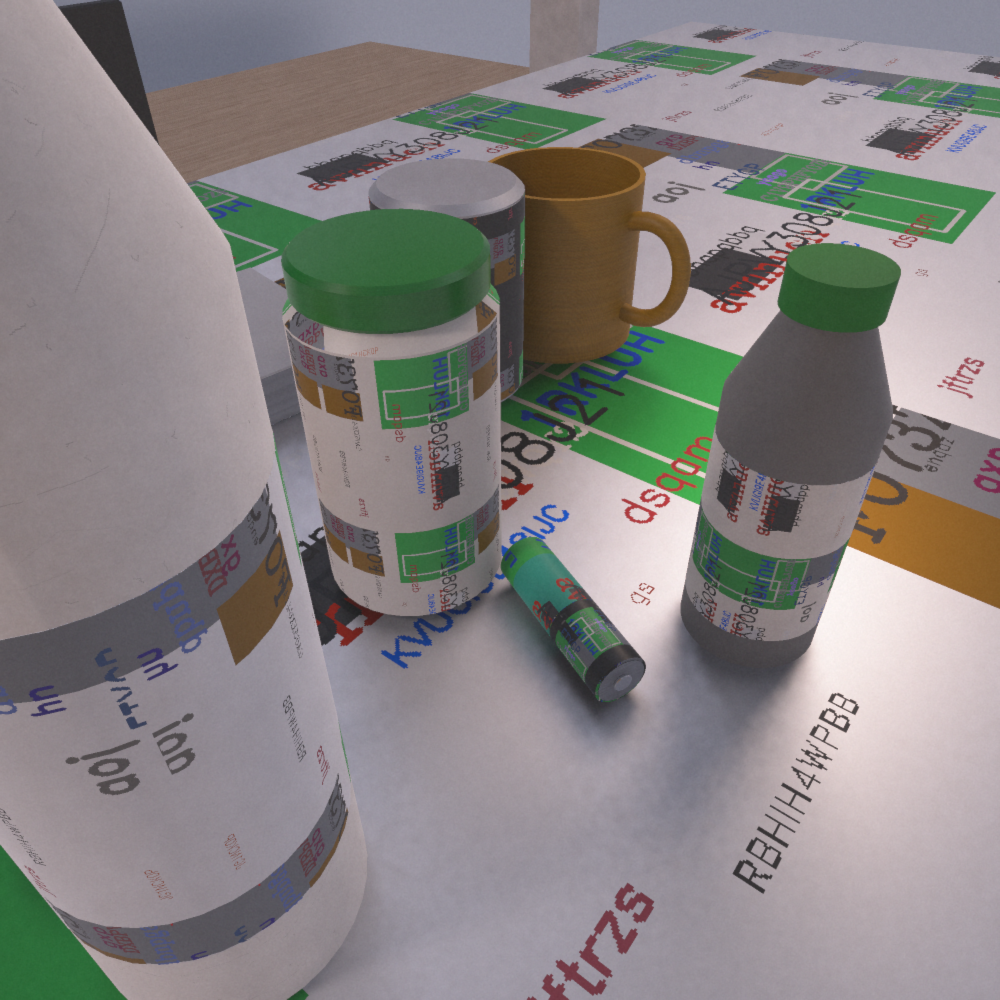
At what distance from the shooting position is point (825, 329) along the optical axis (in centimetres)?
22.1

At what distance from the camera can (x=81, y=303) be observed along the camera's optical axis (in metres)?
0.098

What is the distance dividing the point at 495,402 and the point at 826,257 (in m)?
0.111

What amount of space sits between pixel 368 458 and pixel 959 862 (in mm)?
217

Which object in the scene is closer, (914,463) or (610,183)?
(914,463)

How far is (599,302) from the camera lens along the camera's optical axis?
0.446 meters

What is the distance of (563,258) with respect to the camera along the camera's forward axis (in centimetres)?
42.5

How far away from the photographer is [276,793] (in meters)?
0.168

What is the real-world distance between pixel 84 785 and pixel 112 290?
8.5cm

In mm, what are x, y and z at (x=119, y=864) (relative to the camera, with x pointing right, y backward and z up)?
(-72, -153, -69)

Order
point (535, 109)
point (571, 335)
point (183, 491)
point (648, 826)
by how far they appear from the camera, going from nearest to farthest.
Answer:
point (183, 491)
point (648, 826)
point (571, 335)
point (535, 109)

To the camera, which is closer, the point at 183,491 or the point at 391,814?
the point at 183,491

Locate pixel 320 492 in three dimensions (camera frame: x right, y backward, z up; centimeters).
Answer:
(-6.5, -29.1, 0.3)

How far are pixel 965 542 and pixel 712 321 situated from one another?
21.4 centimetres

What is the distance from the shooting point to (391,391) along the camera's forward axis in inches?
9.63

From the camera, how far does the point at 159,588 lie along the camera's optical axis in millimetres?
121

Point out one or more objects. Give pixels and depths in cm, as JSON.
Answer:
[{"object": "jar", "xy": [400, 402], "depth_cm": 24.7}, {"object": "bottle", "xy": [792, 459], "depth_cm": 23.7}]

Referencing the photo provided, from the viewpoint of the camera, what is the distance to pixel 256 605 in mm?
142
